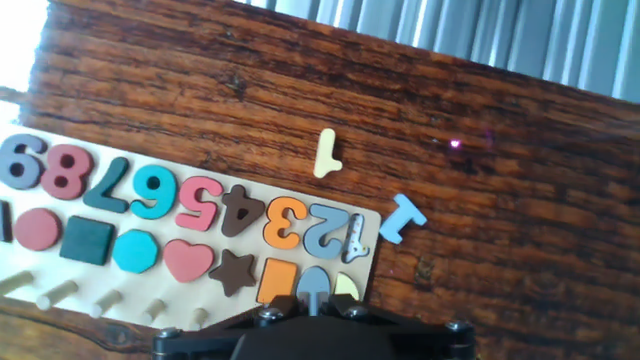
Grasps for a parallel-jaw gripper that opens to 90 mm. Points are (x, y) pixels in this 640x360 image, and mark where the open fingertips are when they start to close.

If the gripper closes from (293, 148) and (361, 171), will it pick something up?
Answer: Yes

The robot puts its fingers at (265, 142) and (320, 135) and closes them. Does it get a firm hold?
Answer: No

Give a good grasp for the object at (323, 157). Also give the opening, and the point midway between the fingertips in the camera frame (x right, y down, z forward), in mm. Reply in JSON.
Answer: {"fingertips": [[292, 145], [360, 153]], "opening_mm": 64, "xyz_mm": [3, -24, 416]}

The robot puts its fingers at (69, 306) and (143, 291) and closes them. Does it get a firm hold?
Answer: No

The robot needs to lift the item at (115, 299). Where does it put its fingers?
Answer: [[90, 294], [129, 306]]

